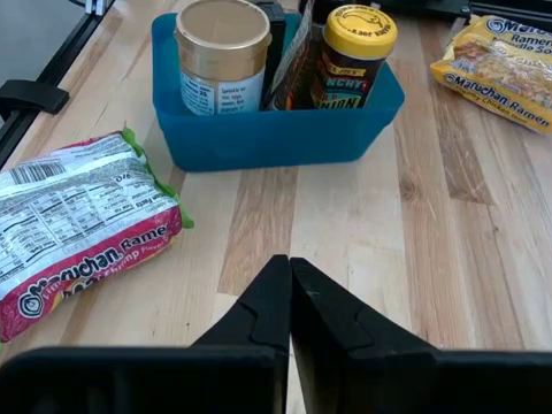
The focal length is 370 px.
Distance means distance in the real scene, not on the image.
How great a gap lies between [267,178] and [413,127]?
0.162m

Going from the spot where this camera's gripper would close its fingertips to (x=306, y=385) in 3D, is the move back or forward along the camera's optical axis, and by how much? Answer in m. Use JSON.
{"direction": "back", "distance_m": 0.026}

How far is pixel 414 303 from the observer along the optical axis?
26.6cm

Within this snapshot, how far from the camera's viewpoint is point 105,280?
0.243m

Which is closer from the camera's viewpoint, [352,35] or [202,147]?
[352,35]

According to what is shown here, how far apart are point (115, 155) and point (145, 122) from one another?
0.080 metres

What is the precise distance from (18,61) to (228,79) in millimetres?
1801

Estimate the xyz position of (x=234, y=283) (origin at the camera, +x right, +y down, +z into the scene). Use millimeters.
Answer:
(-29, 52, 255)

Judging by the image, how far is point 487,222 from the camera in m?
0.315

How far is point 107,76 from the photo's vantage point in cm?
35.3

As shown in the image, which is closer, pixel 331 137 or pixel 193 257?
pixel 193 257

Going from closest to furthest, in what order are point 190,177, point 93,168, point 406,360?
point 406,360
point 93,168
point 190,177

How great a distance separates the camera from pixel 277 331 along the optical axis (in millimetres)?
63

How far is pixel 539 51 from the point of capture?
1.260 ft

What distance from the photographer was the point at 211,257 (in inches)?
10.37

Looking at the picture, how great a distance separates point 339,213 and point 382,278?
0.060 metres

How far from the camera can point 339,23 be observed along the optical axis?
249 mm

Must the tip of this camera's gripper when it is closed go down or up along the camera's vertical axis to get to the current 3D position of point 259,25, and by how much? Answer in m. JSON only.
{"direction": "up", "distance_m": 0.132}

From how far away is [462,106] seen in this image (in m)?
0.397

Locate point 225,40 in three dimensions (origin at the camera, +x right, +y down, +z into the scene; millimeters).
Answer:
(-30, -99, 221)

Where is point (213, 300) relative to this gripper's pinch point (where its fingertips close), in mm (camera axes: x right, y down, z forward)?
(-46, 43, 137)

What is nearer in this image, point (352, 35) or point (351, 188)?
point (352, 35)

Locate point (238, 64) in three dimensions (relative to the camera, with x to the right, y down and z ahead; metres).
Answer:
(-0.023, -0.087, 0.228)

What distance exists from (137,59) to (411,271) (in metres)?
0.326

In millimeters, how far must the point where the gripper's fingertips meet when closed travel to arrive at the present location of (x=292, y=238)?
172

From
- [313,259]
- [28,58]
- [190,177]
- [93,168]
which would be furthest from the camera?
[28,58]

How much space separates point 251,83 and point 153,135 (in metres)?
0.118
